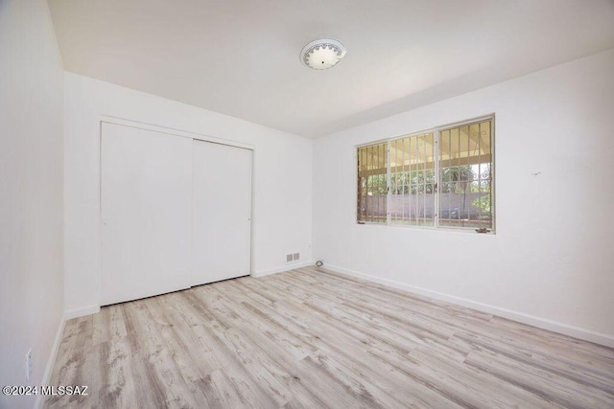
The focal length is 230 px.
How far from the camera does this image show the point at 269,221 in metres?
4.19

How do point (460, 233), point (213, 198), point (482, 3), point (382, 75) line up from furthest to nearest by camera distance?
point (213, 198) > point (460, 233) > point (382, 75) > point (482, 3)

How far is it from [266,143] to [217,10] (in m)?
2.50

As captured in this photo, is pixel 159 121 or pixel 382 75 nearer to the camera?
pixel 382 75

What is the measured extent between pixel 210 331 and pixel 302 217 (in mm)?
2821

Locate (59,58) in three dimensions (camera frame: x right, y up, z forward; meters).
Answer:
(-2.33, 1.38, 2.15)

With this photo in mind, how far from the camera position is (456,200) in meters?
3.01

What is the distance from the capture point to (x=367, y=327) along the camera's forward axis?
2.34m

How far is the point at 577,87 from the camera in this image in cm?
220

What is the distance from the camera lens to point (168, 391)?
1.51 m

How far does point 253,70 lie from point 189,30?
2.20 feet

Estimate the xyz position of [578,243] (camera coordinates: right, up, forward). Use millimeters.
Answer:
(2598, -376, 2174)

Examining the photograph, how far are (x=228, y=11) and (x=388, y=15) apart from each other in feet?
3.89

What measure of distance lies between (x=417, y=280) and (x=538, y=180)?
180 centimetres

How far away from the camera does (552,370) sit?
5.74 feet

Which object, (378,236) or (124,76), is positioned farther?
(378,236)

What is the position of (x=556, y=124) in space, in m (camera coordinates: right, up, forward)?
(2.52, 0.80, 2.29)

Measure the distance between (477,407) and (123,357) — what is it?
2561 millimetres

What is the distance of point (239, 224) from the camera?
3.87 metres

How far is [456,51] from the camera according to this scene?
6.79ft

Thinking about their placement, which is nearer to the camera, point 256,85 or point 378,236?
point 256,85

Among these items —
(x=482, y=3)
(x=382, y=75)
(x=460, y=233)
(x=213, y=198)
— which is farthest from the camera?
(x=213, y=198)

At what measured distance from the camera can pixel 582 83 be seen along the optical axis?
2174mm
